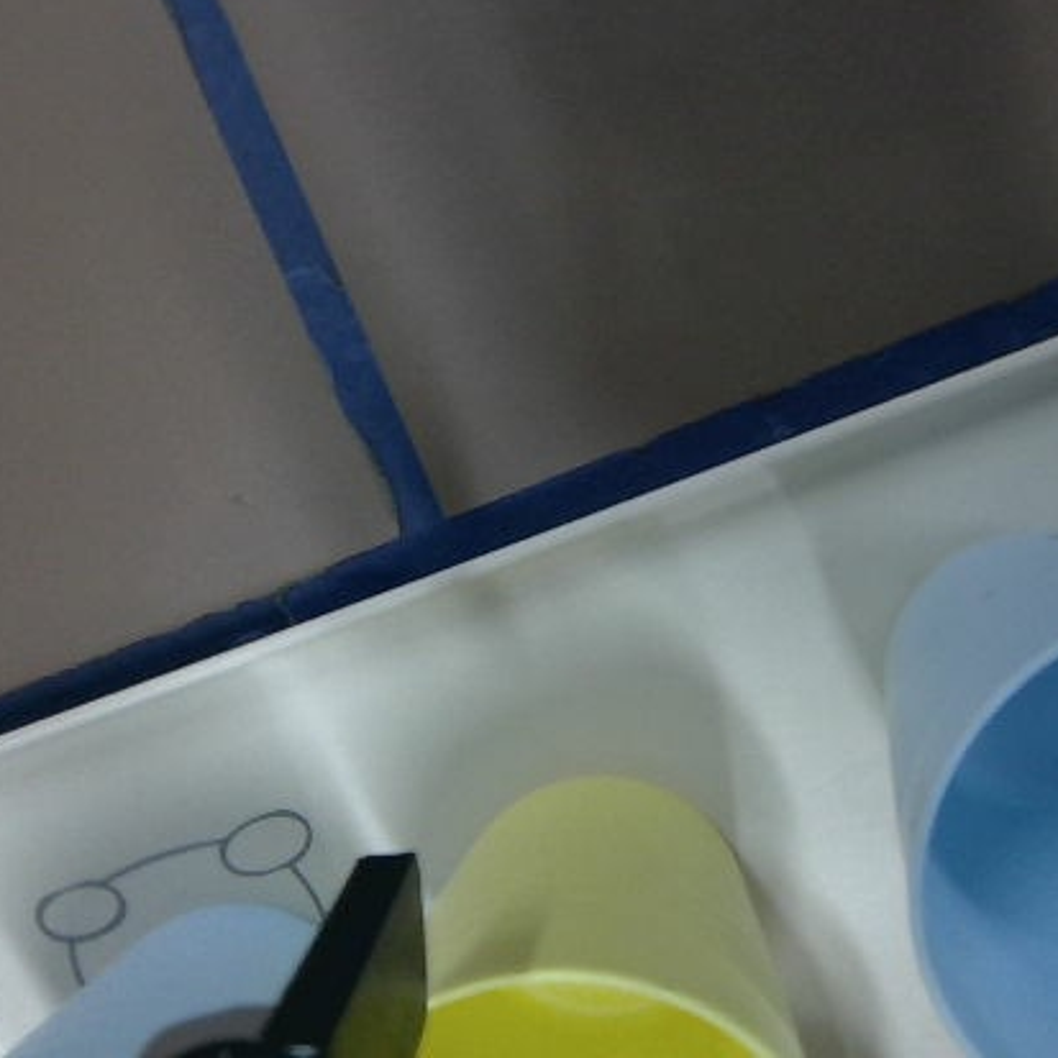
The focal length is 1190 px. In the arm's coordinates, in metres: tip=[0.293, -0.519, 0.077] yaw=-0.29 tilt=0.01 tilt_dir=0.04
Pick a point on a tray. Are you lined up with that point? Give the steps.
Tray: at (687, 636)
Spot straight below the gripper: (748, 699)
Offset right in the image ≈ -0.011 m
Offset up in the image ≈ 0.013 m
Image right, in the arm's axes = (cos(yaw), sin(yaw)) = (cos(-0.29), sin(-0.29)) = (0.958, -0.286)
Image up, in the arm's axes = (-sin(yaw), cos(yaw)) = (0.286, 0.958)
Move = offset right · image right + offset up · image up = -0.011 · (0.958, -0.286) + 0.013 · (0.286, 0.958) = (-0.007, 0.016) m
New position = tip + move = (0.293, -0.519) + (-0.007, 0.016) = (0.286, -0.503) m
Distance to move = √((-0.007)² + 0.016²) = 0.017 m
Lined up (within 0.02 m)? 0.017 < 0.02, so yes
